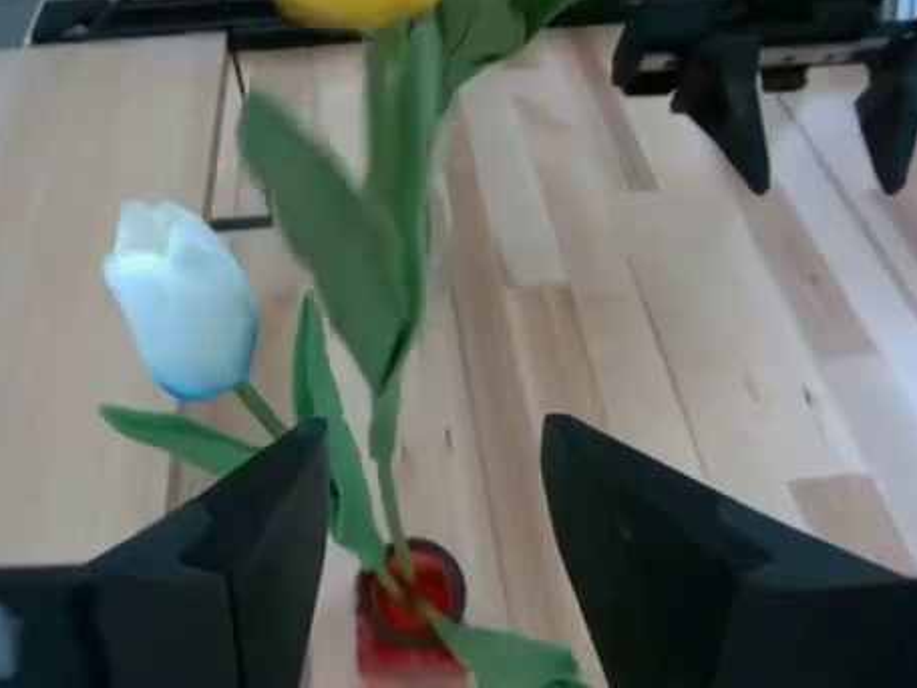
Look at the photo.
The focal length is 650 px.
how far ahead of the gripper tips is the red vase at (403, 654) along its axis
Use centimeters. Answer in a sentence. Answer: Counting only the direction the gripper points, the red vase at (403, 654) is ahead of the jaw tips by 12.8 cm.
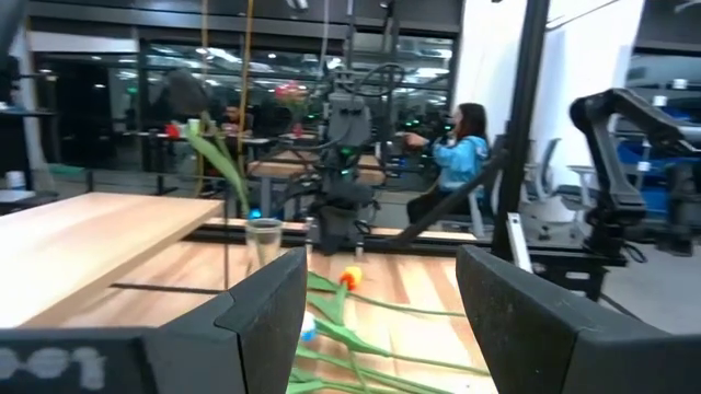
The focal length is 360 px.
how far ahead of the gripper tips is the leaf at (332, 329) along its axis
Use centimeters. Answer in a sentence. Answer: Counting only the direction the gripper points, the leaf at (332, 329) is ahead of the jaw tips by 24.6 cm.
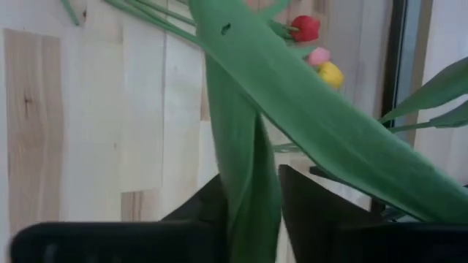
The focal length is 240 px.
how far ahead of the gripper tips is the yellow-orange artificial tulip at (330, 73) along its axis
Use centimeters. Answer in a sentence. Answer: Counting only the direction the gripper points, the yellow-orange artificial tulip at (330, 73) is ahead of the jaw tips by 23.7 cm.
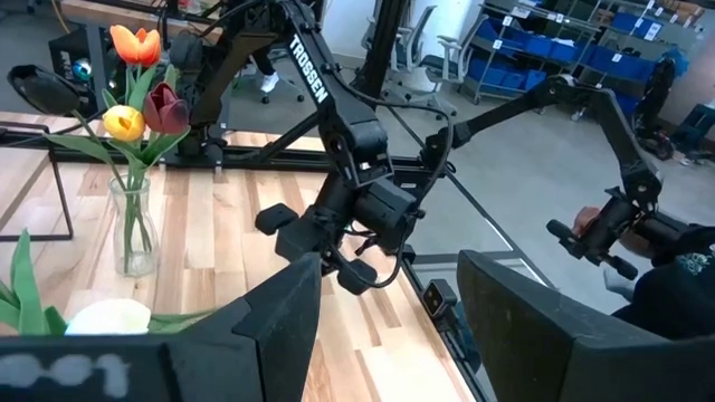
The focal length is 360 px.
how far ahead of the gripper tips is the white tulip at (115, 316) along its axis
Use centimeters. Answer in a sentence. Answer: Counting only the direction the gripper points, the white tulip at (115, 316) is ahead of the jaw tips by 7.8 cm.
